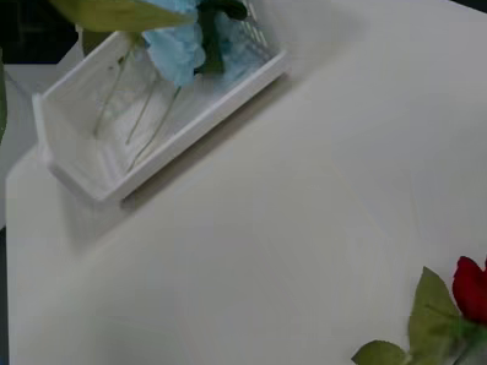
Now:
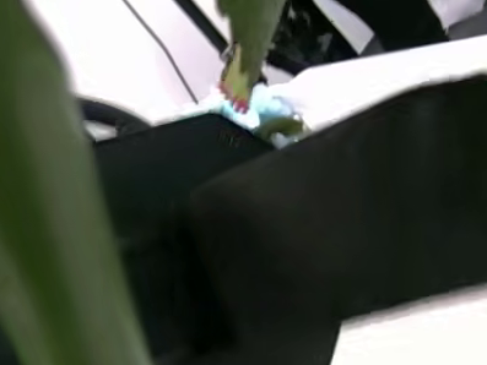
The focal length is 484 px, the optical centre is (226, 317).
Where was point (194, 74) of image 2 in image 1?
out of view
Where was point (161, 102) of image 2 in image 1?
out of view
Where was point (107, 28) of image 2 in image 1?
out of view
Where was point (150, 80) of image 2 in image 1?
out of view
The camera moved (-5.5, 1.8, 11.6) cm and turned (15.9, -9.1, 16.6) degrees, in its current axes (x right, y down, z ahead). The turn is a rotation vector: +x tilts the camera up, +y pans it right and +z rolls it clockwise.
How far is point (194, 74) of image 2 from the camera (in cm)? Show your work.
Same point in image 1: out of view, so can't triangulate
Depth by eye ≈ 211.0 cm
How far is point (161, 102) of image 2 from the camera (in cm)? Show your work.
Same point in image 1: out of view, so can't triangulate
Depth by eye ≈ 214.8 cm
